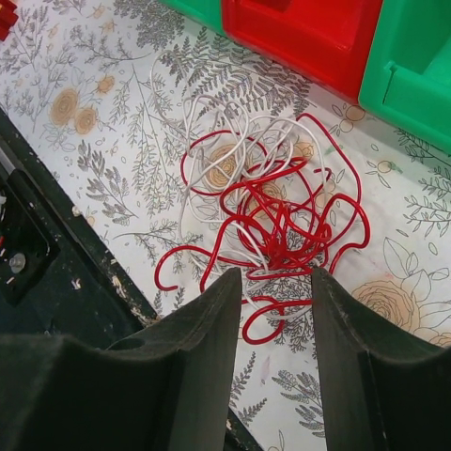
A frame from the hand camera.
Operator: Given the gripper's current pointing direction, how far ahead of the fingertips is the red bin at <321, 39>? Answer in a sentence.
Robot: The approach-axis offset between the TCP and the red bin is 0.136 m.
Operator: Given the gripper's current pointing direction, how far ahead of the fingertips is the green tray at <427, 84>? Answer in a sentence.
Robot: The approach-axis offset between the TCP and the green tray at <427, 84> is 0.088 m.
Operator: Tell me if the tool tip is pointed at the green tray at <427, 84> with no more than 0.042 m of miss.
Robot: No
Operator: Would a move to the left bring the gripper in line with the red bin?
Robot: No
